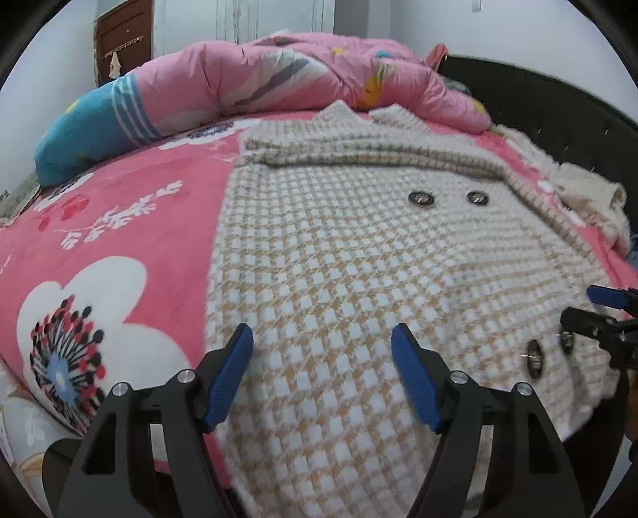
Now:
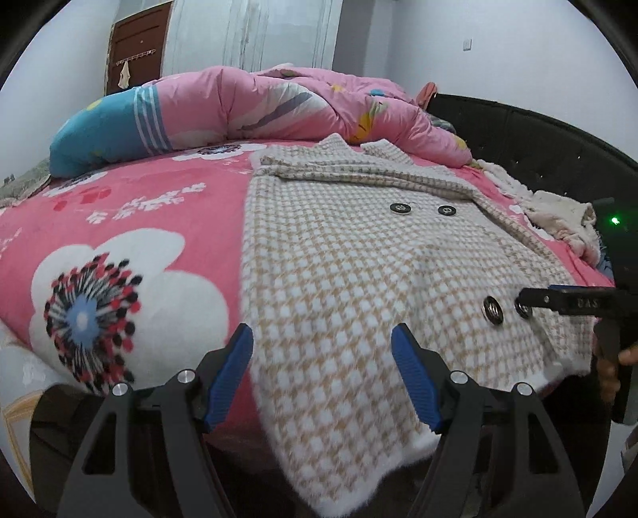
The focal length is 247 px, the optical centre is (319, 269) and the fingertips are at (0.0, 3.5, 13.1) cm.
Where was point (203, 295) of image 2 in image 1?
[161, 356]
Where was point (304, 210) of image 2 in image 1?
[295, 212]
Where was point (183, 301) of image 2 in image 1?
[142, 365]
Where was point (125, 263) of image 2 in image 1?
[87, 311]
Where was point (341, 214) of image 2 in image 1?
[345, 213]
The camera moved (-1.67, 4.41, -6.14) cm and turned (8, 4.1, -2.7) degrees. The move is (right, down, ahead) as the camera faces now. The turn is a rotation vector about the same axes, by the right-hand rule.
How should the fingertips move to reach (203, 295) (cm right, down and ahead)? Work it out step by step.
Same point in image 1: (161, 356)
Lens distortion: too large to triangulate
Estimated depth ≈ 16.3 cm
Right of the camera ≈ -8.4 cm
Down from the camera ≈ 1.9 cm
From the fingertips = (right, down, depth) - fingertips = (-8.4, 1.9, 16.3) - (0.0, 3.5, 13.1) = (-8.4, -1.6, 3.2) cm
Would the fingertips close on that exact spot? no
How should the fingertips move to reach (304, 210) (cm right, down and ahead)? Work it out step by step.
Same point in image 1: (295, 212)
Lens distortion: small
With the camera's turn undone = (295, 212) rotated by (-8, -4.1, 2.7) degrees = (280, 246)
Parallax in y = 246 - 210 = 36 px
Pixels from centre = 246 - 269 = -23 px
Depth = (focal length * move down - pixels from centre * move ahead) / parallax = (247 * 4.41 - (-23) * (-6.14)) / 36 = (1089.27 - 141.22) / 36 = 948.05 / 36 = 26.3 cm
Right of the camera = (x - centre x) * depth / focal length = (304 - 319) * 26.3 / 247 = -1.6 cm
Down from the camera = (y - centre y) * depth / focal length = (210 - 269) * 26.3 / 247 = -6.3 cm
From the fingertips = (right, down, depth) - fingertips = (-1.6, -6.3, 26.3) - (0.0, 3.5, 13.1) = (-1.6, -9.8, 13.2) cm
Would the fingertips close on that exact spot? no
